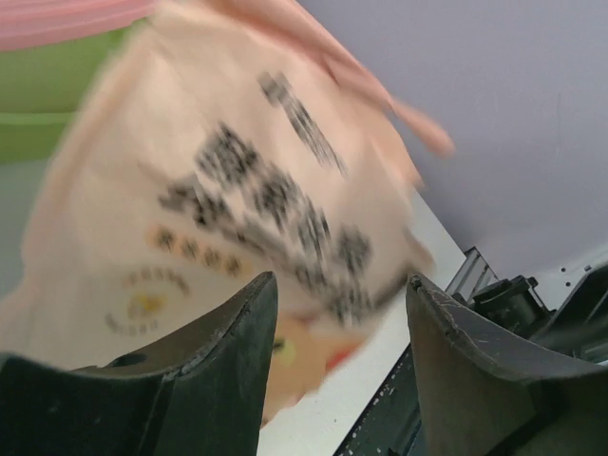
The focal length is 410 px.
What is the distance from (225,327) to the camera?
93 mm

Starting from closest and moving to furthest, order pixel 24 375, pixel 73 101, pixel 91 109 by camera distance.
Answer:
pixel 24 375
pixel 91 109
pixel 73 101

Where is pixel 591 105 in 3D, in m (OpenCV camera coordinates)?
(0.501, -0.214, 0.661)

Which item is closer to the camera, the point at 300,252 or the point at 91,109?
the point at 91,109

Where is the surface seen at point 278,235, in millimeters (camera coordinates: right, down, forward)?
(-11, 3, 197)

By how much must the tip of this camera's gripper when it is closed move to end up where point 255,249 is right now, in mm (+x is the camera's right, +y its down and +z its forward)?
(-36, -8, 49)

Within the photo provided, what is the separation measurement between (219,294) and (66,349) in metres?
0.07

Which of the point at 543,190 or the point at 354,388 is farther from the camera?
the point at 543,190

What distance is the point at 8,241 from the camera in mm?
306

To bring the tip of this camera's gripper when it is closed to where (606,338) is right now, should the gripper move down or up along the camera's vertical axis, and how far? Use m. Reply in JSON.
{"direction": "down", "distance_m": 0.035}

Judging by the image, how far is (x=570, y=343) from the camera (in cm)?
19.1

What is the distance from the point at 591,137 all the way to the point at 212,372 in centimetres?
81.9

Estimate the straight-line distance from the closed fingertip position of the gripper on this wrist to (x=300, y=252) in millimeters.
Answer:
57

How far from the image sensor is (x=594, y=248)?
71.8 centimetres

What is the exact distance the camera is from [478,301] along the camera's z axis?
518 millimetres

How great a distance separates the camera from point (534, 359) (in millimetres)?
66

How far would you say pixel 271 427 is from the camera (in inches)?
13.78

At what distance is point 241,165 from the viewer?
0.612ft

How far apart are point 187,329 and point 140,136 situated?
10.0 cm

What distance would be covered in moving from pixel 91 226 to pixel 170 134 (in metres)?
0.05

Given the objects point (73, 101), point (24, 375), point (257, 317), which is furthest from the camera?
point (73, 101)

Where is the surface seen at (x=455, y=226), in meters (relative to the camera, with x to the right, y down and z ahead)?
(0.329, -0.003, 0.856)

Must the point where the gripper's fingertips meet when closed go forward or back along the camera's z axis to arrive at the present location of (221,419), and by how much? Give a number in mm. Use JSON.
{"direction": "back", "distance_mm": 67}

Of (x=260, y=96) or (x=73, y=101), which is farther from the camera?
(x=73, y=101)

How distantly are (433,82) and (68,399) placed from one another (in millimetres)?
863

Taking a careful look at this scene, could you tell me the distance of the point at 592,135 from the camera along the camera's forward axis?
672 mm

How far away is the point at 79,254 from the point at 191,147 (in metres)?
0.06
